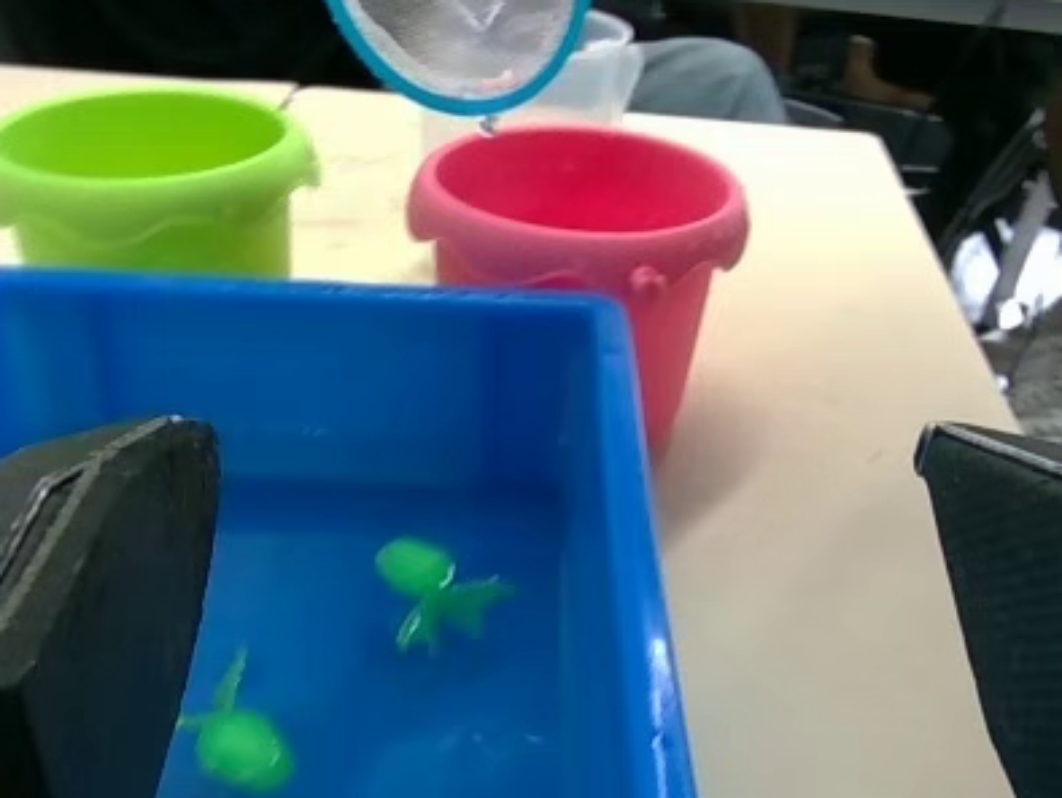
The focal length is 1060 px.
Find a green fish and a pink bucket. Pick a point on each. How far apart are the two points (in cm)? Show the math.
Green fish: pixel (416, 570), depth ≈ 28.3 cm
Pink bucket: pixel (572, 206), depth ≈ 38.2 cm
Offset across the image ≈ 13.4 cm
Depth offset = 38.2 - 28.3 = 9.9 cm
Total distance = √(offset across the image² + depth offset²) = √(13.4² + 9.9²) = 16.7 cm
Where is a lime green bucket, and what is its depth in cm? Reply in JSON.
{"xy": [165, 157], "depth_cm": 39.4}
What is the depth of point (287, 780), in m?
0.234
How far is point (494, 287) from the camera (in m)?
0.320
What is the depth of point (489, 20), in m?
0.333
